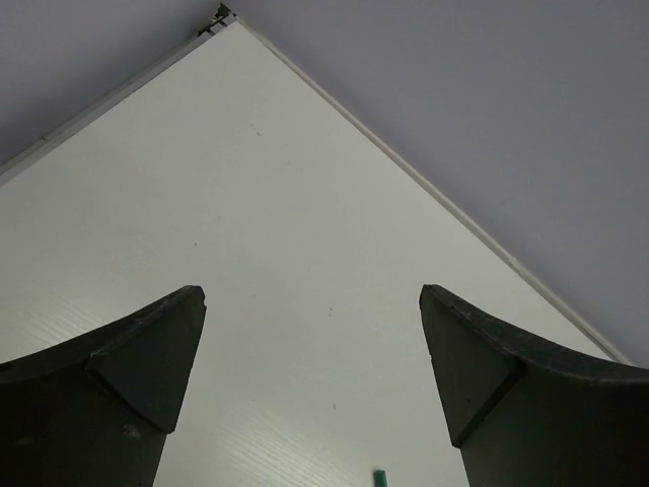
* **the spot at 297,145 distance from viewpoint:** 53.0 centimeters
* **measured depth of the spot at 280,299:** 44.1 centimeters
* **viewer distance to the spot at 464,336:** 10.4 centimeters
* **which nearer the spot at 505,165 or the spot at 101,456:** The spot at 101,456
* **the spot at 566,131 depth value:** 48.8 centimeters
* **estimated 3D distance, the spot at 505,165 to the spot at 464,336:** 52.8 centimeters
* **the spot at 101,456 ↔ the spot at 297,145 distance:** 48.3 centimeters
